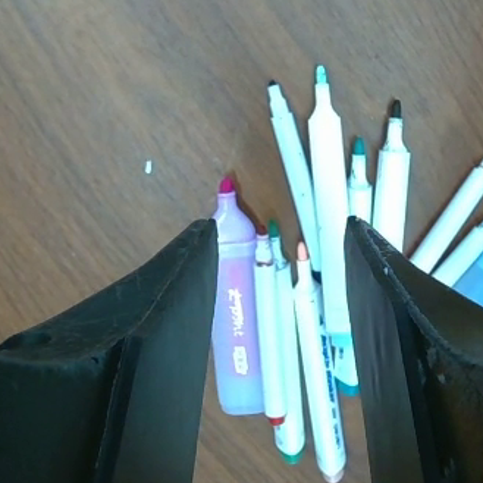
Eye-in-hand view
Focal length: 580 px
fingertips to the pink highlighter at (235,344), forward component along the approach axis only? 13 mm
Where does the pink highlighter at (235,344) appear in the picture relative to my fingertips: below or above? Below
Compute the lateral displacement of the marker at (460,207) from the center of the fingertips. 73 mm right
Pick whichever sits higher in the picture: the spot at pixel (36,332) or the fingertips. The fingertips
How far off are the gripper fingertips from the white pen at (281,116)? 90 mm
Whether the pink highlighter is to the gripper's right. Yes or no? No
